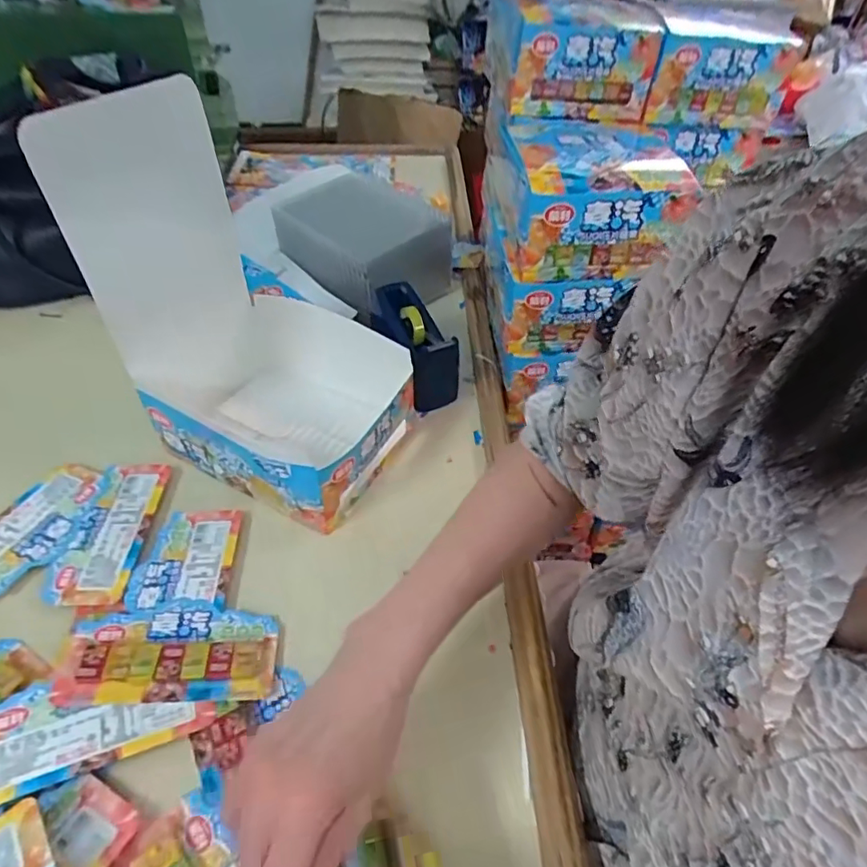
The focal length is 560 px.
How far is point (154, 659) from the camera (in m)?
0.41
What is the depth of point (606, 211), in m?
0.53
